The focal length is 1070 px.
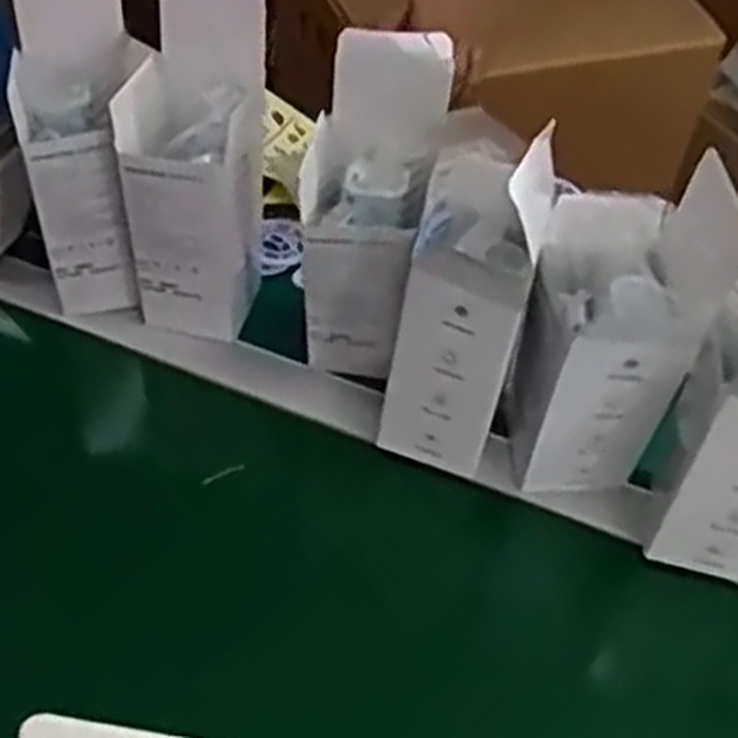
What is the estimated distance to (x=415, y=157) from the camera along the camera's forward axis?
65.4 cm

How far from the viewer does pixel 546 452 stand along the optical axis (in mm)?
686

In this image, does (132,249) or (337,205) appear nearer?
(337,205)

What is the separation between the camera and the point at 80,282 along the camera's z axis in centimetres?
78.8

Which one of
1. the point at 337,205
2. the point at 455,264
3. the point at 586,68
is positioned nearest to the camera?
the point at 455,264

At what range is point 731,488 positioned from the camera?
0.623 metres

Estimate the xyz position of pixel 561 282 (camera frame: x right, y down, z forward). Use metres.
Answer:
(0.113, -0.051, 0.644)

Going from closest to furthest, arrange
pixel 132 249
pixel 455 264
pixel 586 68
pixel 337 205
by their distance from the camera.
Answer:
pixel 455 264, pixel 337 205, pixel 132 249, pixel 586 68

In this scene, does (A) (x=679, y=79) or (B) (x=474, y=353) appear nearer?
(B) (x=474, y=353)

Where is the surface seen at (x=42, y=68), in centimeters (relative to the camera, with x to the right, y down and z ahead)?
(-21.6, -19.9, 70.0)

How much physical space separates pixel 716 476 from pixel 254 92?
1.189 feet

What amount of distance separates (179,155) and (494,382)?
0.252 metres

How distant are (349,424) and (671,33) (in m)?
0.564

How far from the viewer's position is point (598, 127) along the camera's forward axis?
1.160 meters

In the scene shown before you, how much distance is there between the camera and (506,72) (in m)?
1.086

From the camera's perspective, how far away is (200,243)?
0.735 meters

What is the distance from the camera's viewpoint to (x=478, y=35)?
1121 millimetres

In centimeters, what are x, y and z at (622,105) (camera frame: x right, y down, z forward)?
(26.2, -27.4, 115.0)

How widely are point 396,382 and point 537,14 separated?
0.605 meters

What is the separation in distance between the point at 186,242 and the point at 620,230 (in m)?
0.290

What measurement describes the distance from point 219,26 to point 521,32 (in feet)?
1.734

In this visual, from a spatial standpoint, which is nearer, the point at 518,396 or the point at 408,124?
the point at 408,124

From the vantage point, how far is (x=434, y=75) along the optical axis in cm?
64.1
